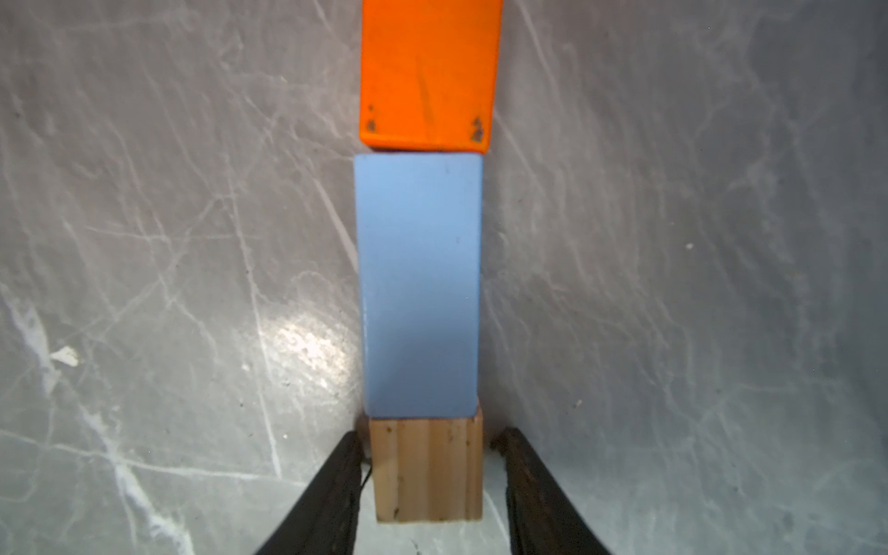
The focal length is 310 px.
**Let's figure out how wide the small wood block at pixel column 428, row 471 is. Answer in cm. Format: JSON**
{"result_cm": 2.9}

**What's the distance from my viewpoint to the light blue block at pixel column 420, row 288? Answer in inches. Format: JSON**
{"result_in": 2.9}

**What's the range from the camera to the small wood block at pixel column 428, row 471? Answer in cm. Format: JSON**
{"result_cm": 8.2}

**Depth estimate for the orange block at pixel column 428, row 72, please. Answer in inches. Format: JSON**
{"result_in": 2.6}

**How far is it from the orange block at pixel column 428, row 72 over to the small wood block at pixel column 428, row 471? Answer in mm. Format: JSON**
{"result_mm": 90}

